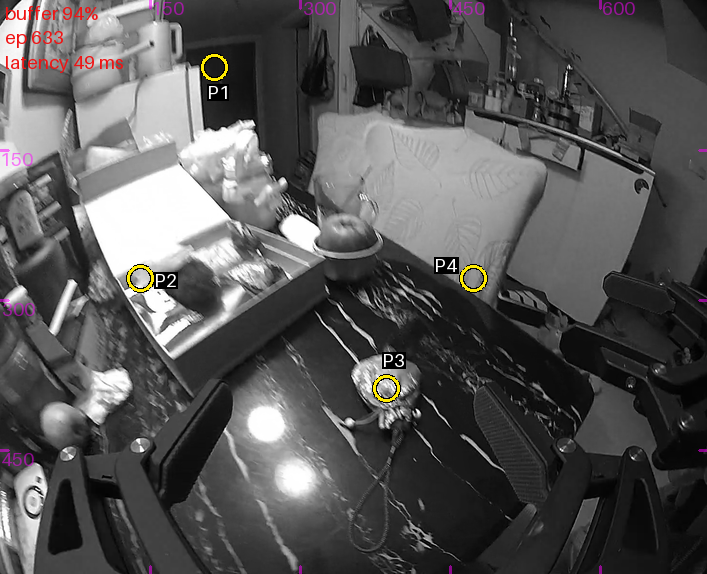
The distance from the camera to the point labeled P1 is 103.4 in.
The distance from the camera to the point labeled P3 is 9.7 in.
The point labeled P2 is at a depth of 13.4 in.
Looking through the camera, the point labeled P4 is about 20.8 in away.
